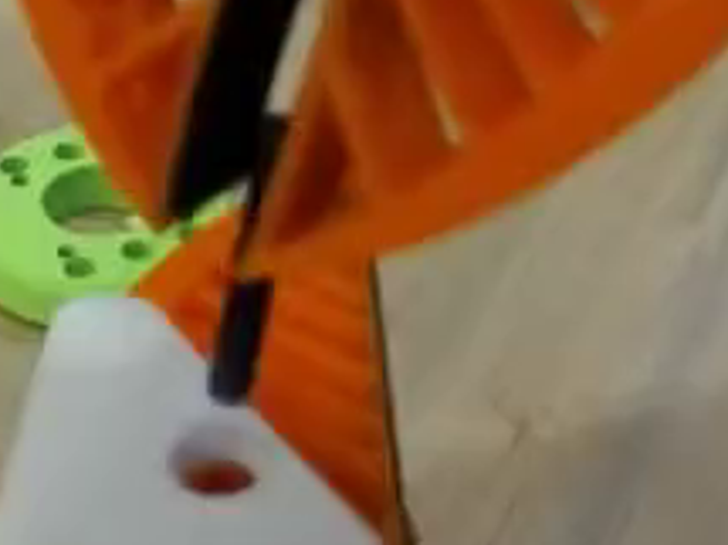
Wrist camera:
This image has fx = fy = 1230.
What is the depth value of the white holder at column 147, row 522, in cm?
11.2
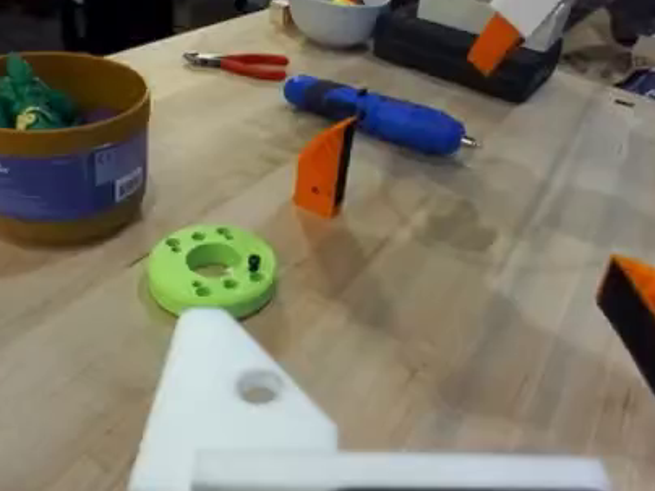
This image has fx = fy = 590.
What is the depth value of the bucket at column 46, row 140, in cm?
37.0
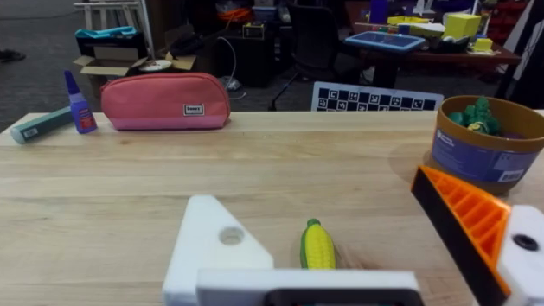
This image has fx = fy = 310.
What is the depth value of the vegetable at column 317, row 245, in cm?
32.6
